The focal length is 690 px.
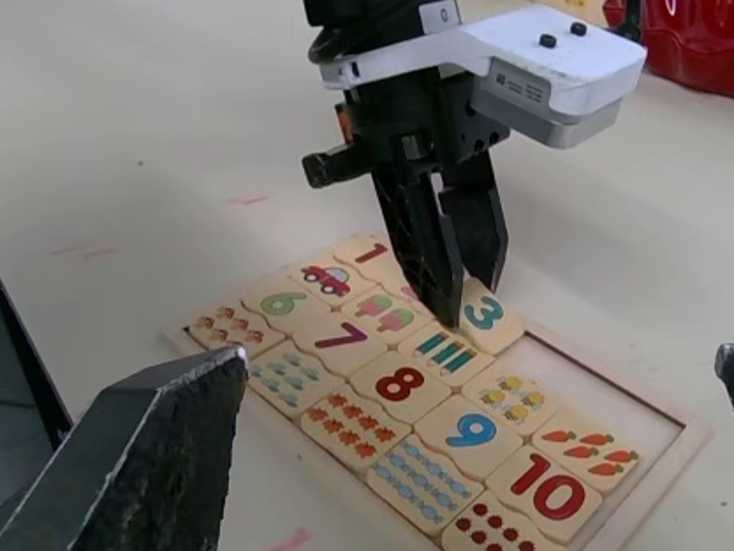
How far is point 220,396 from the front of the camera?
0.092 m

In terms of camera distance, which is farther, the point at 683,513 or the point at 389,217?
the point at 389,217

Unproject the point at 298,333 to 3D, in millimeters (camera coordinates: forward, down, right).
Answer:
(313, 27, -30)

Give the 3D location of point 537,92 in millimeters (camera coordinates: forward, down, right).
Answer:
(219, -57, 54)

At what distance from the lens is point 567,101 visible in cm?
21.5

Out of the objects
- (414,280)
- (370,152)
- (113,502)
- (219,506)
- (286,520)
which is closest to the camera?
(113,502)

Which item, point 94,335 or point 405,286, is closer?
point 94,335

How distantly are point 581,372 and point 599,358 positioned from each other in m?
0.014

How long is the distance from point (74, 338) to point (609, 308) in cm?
24.9

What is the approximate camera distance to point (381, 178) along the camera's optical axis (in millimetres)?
284

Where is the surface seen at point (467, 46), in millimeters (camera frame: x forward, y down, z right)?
(231, -74, 33)

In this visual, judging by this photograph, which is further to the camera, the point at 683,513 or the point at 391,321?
the point at 391,321

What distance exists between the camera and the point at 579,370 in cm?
30.0

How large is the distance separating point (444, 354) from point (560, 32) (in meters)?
0.138

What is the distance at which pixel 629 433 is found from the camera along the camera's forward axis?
0.882 feet

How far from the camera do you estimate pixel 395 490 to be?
242 mm

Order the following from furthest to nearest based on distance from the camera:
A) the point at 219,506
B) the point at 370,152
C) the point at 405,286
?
the point at 405,286 > the point at 370,152 > the point at 219,506

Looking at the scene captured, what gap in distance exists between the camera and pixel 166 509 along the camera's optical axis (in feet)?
0.237

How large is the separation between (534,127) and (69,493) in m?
0.196

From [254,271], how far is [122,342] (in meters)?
0.075

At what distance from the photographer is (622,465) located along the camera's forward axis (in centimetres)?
25.3

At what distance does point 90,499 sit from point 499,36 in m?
0.206

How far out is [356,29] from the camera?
247mm
